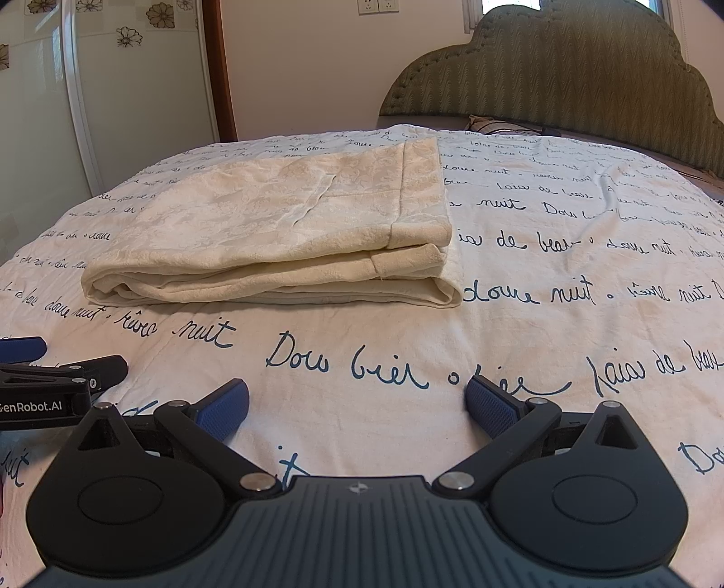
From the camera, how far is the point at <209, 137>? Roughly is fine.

1386 millimetres

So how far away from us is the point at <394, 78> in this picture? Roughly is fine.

1230 millimetres

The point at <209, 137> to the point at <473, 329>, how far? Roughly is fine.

1688 millimetres

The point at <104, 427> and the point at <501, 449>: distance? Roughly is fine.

100 millimetres

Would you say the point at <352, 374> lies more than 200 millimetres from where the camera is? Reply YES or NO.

NO

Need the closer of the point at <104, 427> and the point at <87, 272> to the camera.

The point at <104, 427>

